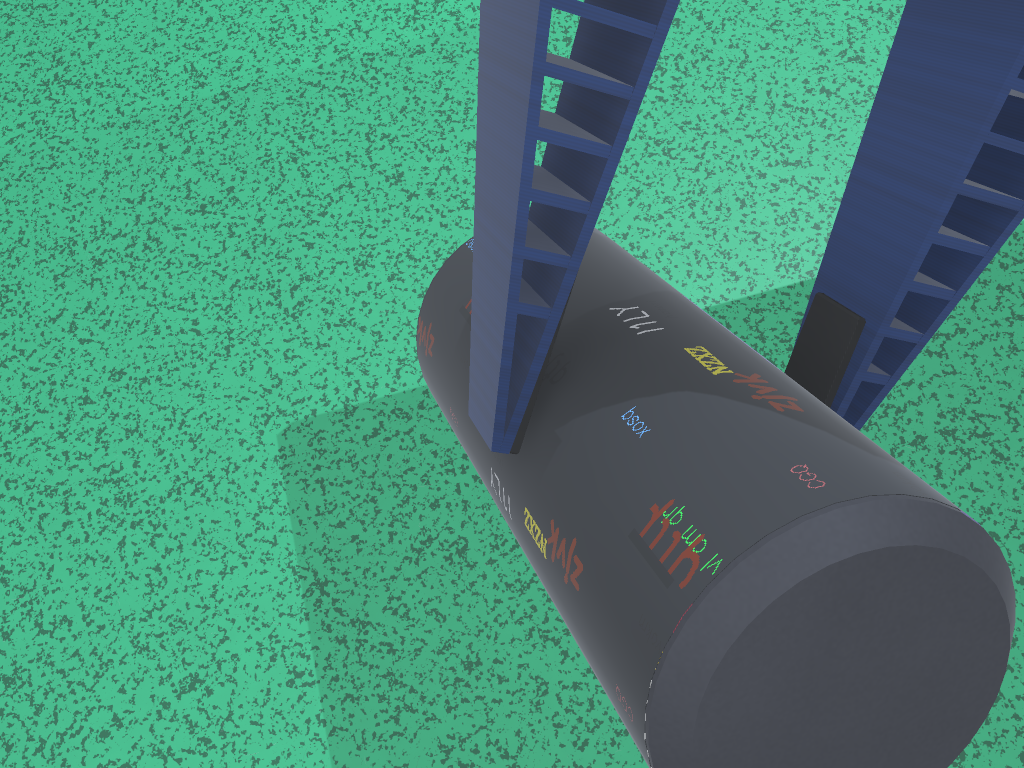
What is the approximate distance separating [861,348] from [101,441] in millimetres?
1338

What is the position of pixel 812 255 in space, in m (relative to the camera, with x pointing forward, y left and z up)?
(1.407, -0.372, 0.159)

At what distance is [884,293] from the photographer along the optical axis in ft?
0.628

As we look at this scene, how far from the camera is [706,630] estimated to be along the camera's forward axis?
0.133 m

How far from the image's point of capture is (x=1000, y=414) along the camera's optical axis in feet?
4.224

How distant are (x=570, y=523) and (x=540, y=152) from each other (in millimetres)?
1402

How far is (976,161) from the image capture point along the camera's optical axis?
0.199 m

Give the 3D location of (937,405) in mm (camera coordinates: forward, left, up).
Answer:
(1301, -487, -25)

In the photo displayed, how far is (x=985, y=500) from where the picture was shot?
4.086 feet

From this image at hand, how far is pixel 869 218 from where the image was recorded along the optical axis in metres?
0.198

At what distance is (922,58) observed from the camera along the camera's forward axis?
0.192 meters

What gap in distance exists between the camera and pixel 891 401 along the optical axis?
1.309 metres

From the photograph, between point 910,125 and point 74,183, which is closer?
point 910,125

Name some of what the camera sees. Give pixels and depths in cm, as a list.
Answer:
- can (731,539): 13.6 cm

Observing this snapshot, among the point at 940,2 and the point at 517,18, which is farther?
the point at 940,2

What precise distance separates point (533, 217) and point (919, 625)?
0.086 m

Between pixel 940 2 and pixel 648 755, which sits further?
pixel 940 2

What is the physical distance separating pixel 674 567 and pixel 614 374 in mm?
43
